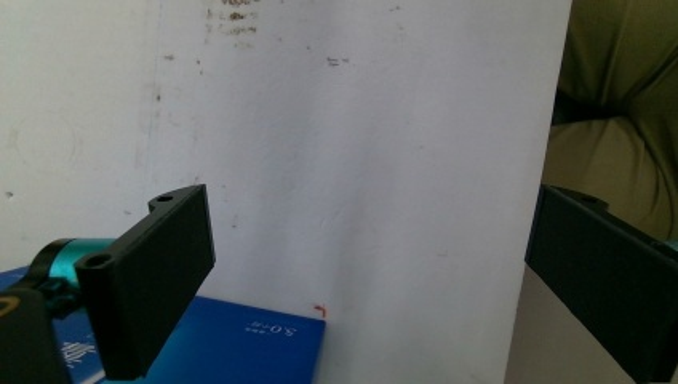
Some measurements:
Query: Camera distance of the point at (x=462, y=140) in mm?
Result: The depth is 249 millimetres.
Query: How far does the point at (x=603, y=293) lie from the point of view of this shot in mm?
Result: Depth: 75 millimetres.
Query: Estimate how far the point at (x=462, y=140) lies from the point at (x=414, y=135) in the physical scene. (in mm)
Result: The distance is about 34 millimetres.
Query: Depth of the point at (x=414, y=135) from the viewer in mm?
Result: Somewhere near 251 millimetres.
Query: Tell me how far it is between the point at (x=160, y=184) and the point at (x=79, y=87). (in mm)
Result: About 100 millimetres apart.
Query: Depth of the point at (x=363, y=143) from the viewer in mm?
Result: The point at (x=363, y=143) sits about 253 millimetres away.
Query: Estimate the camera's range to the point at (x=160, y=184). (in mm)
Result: Approximately 267 millimetres.
